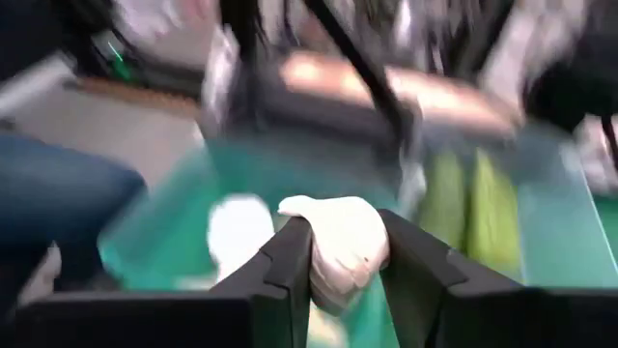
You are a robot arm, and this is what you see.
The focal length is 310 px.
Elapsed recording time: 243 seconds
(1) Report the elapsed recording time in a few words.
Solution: 243 seconds
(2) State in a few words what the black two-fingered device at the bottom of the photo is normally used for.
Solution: gripping and picking up objects
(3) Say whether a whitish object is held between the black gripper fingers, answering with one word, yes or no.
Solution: yes
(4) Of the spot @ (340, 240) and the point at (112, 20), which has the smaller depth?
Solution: The spot @ (340, 240).
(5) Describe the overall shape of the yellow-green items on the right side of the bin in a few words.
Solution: long and narrow
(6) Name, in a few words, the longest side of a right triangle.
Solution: the hypotenuse
